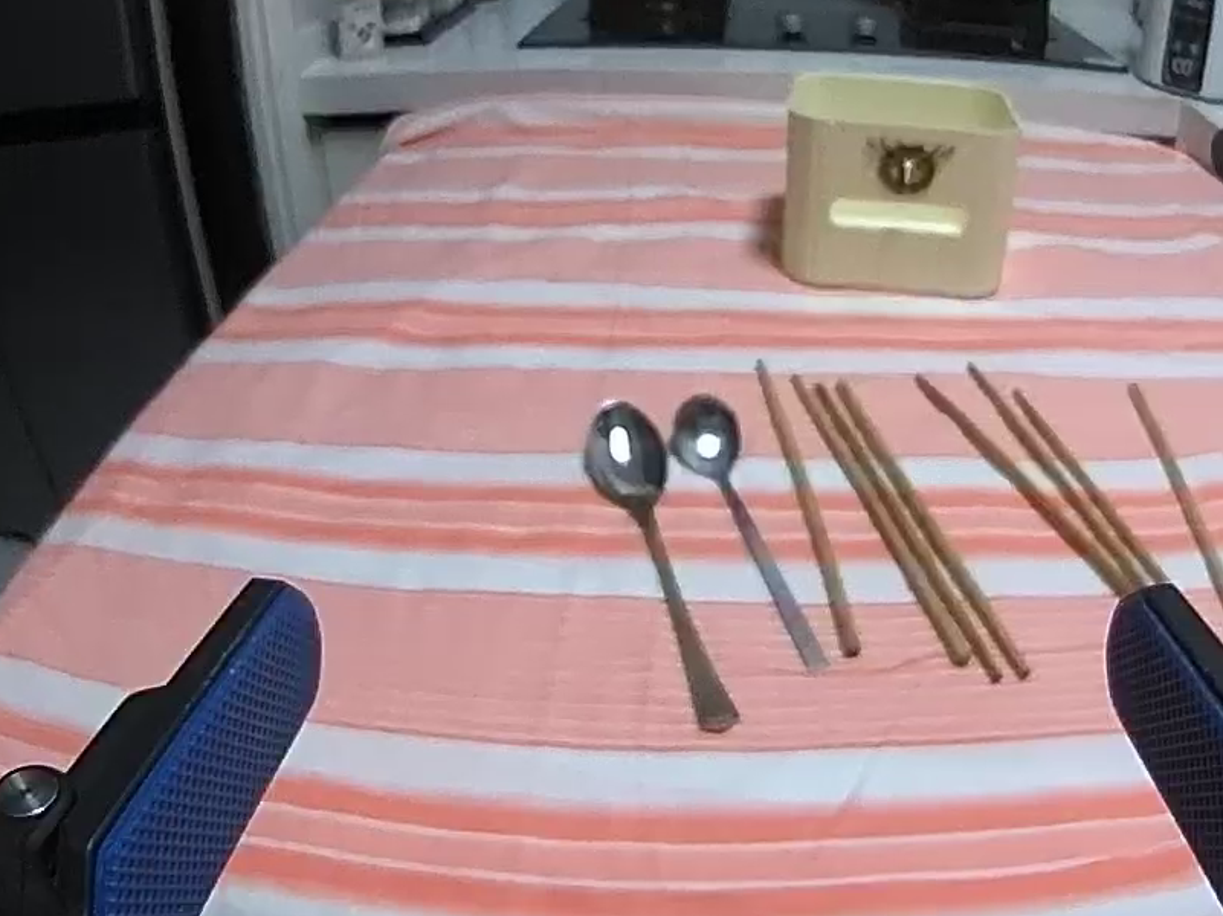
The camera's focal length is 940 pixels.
- the cream utensil box width across: 16 centimetres
- distance camera to the table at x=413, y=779: 31 centimetres
